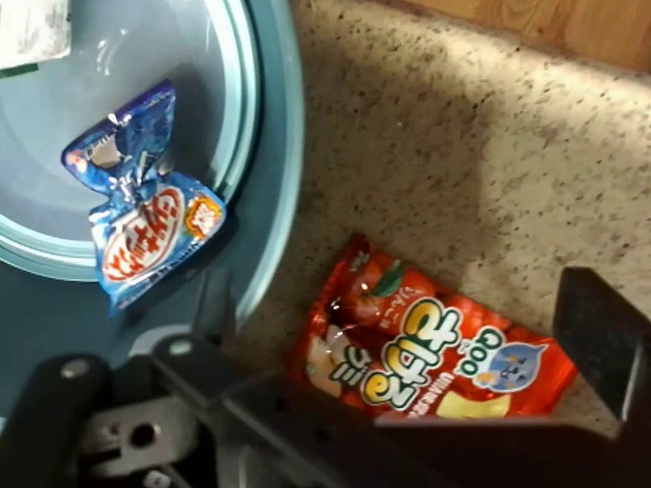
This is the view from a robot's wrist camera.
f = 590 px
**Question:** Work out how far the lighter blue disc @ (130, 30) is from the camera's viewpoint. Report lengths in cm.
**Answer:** 29.9 cm

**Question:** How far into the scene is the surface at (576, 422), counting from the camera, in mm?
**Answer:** 359 mm

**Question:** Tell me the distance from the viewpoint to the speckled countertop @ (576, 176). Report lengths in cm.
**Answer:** 31.2 cm

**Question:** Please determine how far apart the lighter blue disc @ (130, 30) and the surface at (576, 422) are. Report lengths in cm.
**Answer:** 33.2 cm

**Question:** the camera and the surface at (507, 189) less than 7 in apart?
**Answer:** Nope

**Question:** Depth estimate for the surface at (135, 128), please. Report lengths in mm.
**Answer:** 273 mm

